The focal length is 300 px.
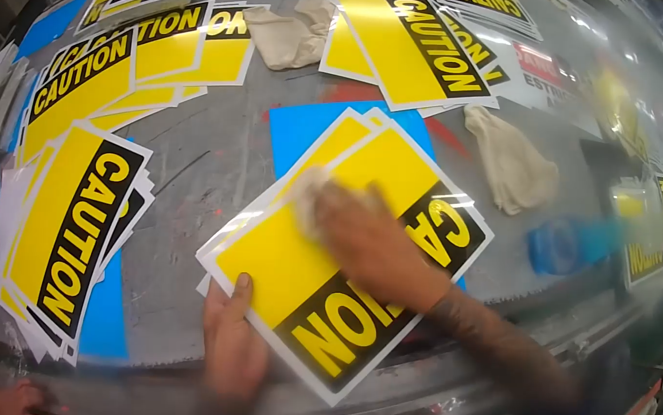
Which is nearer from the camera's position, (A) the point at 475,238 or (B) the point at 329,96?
(A) the point at 475,238

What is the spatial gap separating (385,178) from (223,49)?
378 millimetres

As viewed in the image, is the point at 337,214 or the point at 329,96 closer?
the point at 337,214

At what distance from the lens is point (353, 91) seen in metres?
0.47

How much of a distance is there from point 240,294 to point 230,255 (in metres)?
0.05

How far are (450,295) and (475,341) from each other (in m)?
0.07

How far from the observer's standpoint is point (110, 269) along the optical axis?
353mm

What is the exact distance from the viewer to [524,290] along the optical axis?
40.7cm

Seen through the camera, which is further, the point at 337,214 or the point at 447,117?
the point at 447,117

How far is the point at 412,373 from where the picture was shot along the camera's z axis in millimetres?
352

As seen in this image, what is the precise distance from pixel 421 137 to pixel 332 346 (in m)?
0.34

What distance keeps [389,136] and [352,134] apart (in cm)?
5.7

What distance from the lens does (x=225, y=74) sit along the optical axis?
458 millimetres

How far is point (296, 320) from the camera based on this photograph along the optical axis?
344mm

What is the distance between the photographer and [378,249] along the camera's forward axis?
340mm

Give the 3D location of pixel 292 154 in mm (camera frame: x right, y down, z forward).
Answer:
(-57, -78, 430)

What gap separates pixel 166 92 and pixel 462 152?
1.698 feet

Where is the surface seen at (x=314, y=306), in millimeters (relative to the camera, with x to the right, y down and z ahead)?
(-22, 122, 357)

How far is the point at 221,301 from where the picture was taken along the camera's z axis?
0.32 m

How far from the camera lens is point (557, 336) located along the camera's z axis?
1.245 ft

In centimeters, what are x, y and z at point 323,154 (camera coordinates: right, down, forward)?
(-1.2, -7.5, 42.1)
